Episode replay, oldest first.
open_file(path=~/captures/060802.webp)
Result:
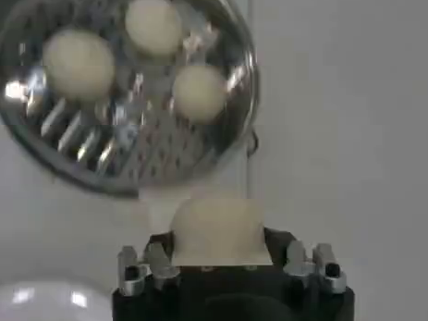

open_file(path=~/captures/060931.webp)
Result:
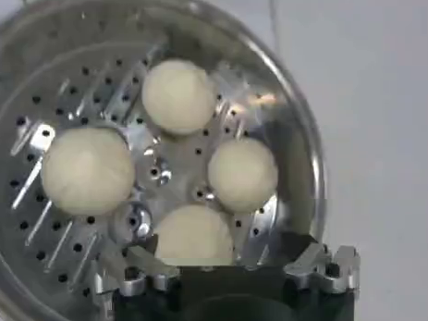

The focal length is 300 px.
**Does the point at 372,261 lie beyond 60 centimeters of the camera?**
no

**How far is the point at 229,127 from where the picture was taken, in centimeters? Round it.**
It's 34 centimeters away.

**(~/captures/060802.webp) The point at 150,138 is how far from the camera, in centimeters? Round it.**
It's roughly 37 centimeters from the lens.

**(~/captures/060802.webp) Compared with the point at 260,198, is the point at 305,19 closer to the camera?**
no

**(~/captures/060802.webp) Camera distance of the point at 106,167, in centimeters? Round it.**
About 34 centimeters.

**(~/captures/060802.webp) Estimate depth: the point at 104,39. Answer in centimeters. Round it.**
Close to 37 centimeters.

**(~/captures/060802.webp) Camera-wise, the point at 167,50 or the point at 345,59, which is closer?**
The closer one is the point at 167,50.

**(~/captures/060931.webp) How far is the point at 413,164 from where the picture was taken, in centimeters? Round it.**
Close to 56 centimeters.

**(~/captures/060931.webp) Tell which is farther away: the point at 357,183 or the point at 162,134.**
The point at 357,183, it's more distant.

